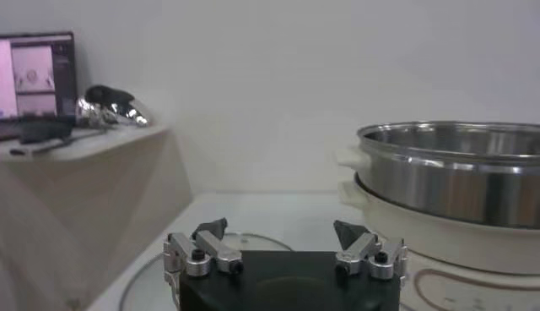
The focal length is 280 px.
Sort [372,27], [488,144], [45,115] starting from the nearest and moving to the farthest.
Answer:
[488,144], [372,27], [45,115]

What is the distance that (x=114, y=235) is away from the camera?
893 mm

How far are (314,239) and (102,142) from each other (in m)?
0.454

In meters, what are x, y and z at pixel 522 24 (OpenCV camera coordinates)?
(0.586, -0.309, 0.643)

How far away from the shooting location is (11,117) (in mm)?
781

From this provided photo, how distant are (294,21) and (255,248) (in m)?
0.556

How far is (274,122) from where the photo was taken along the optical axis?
76.6 cm

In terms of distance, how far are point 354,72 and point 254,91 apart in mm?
268

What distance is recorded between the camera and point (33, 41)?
75.3cm

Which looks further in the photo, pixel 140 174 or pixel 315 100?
pixel 140 174

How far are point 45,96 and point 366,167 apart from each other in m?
0.868

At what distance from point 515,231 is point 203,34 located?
0.742m

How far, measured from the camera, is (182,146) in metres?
0.809

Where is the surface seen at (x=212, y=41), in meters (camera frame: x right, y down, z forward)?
(-0.158, -0.306, 0.737)

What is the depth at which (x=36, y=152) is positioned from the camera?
1.451 ft

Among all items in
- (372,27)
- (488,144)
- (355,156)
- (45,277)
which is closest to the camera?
(355,156)

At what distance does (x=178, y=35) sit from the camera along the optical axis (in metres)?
0.743

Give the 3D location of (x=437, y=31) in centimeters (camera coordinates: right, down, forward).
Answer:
(40.9, -30.7, 67.6)

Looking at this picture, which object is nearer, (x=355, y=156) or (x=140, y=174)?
(x=355, y=156)

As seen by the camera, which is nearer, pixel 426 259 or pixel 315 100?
pixel 426 259

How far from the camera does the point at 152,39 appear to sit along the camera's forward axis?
753 millimetres

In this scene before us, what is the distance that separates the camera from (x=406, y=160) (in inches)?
12.40

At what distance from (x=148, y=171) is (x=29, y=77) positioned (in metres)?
0.404
